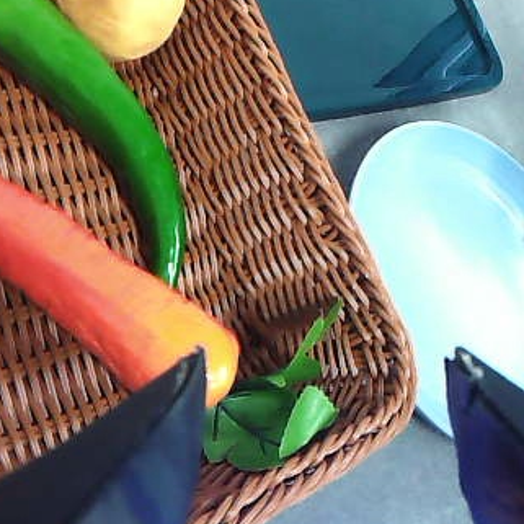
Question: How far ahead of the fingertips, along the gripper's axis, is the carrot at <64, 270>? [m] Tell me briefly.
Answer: 0.13m or so.

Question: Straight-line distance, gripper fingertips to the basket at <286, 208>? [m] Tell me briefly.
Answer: Close to 0.21m.

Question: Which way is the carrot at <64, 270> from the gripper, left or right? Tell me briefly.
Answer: I'd say left.

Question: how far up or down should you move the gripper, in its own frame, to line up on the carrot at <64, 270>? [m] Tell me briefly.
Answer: Move the gripper 0.04m down.

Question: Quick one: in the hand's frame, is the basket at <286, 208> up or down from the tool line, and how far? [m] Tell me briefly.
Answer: You'd move 0.04m down.

